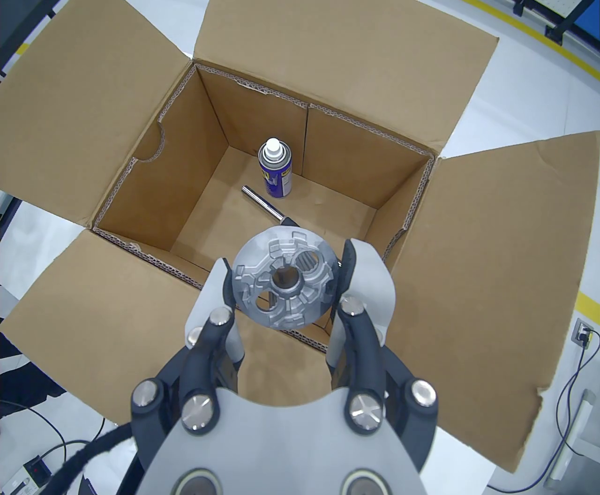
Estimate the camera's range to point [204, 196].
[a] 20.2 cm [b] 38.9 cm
[b]
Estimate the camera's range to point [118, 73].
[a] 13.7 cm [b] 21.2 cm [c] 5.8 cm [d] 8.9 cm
[b]
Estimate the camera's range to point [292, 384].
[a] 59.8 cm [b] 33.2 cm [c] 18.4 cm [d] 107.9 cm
[c]
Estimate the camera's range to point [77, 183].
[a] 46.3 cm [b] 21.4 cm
[b]
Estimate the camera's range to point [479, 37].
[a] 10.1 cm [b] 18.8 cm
[b]
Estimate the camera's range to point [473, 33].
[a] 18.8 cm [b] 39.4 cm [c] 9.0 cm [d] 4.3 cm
[a]
